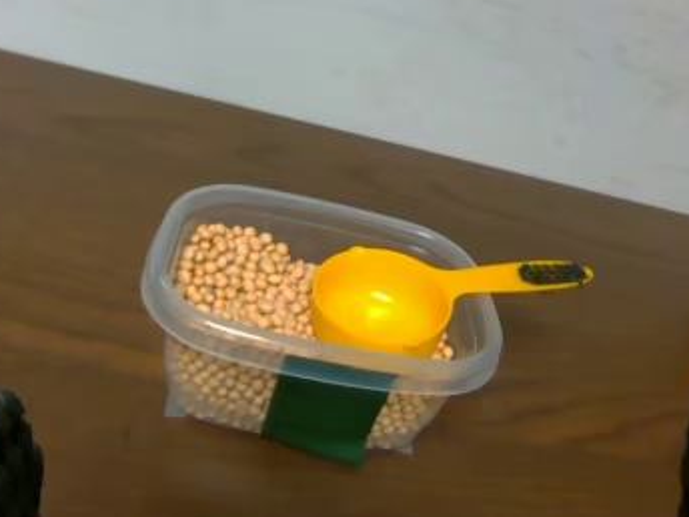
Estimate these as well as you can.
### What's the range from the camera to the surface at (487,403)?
357 mm

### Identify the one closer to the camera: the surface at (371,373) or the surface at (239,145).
the surface at (371,373)

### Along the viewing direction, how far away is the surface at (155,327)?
341 mm

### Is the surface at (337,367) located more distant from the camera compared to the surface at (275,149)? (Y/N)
N

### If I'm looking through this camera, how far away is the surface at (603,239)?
584 mm

